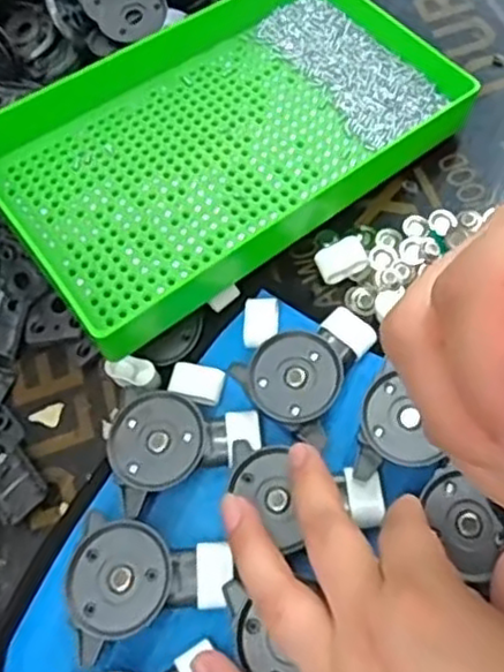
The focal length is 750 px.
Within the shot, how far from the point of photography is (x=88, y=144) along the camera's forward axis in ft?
1.350

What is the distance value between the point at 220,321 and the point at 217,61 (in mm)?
163

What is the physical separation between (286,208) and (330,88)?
0.089m

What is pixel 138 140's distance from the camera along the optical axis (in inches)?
16.22

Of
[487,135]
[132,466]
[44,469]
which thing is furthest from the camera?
[487,135]

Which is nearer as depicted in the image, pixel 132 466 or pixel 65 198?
pixel 132 466

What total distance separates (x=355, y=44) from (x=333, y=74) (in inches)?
1.04

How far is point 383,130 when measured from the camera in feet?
1.333

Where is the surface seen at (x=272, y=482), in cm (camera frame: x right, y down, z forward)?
(0.9, 6.1, 33.5)

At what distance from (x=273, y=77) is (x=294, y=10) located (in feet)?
0.187

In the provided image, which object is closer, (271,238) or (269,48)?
(271,238)

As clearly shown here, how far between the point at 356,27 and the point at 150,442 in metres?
0.271

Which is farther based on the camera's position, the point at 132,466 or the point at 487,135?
the point at 487,135

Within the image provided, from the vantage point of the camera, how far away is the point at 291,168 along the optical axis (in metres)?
0.400

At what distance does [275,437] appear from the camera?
0.356 metres

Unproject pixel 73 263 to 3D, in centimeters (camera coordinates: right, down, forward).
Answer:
(-8.9, -3.7, 37.9)

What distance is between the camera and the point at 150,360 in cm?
38.3

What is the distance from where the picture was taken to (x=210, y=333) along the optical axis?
397mm

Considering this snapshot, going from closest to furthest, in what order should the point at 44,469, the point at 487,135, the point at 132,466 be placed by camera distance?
the point at 132,466 → the point at 44,469 → the point at 487,135

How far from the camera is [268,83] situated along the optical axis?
42.9cm

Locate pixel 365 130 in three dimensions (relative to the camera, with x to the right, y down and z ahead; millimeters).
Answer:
(63, -115, 407)

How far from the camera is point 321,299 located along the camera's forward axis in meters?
0.392

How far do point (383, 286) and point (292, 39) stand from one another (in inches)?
6.73
